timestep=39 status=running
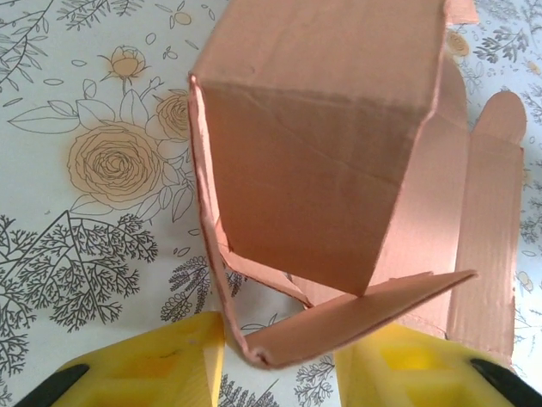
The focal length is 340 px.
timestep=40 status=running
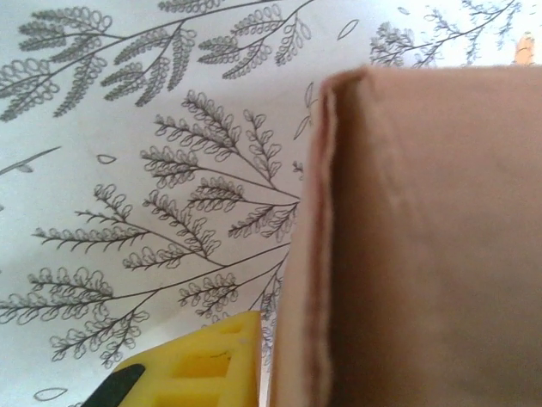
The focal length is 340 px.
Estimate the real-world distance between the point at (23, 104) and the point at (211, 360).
2.8 inches
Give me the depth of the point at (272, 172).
4.3 inches
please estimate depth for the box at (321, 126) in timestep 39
2.0 inches
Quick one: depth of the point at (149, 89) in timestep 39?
6.6 inches
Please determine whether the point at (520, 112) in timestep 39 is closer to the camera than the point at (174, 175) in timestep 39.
no
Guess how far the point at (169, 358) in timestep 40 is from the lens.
2.6 inches
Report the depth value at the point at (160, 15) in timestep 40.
3.4 inches
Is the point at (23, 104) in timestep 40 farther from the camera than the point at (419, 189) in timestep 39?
no
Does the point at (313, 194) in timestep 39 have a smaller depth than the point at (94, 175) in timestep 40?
yes
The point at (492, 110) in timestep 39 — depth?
10.7 inches
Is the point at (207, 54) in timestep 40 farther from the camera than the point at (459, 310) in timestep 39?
no
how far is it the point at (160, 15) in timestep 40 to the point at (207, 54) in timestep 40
0.6 inches
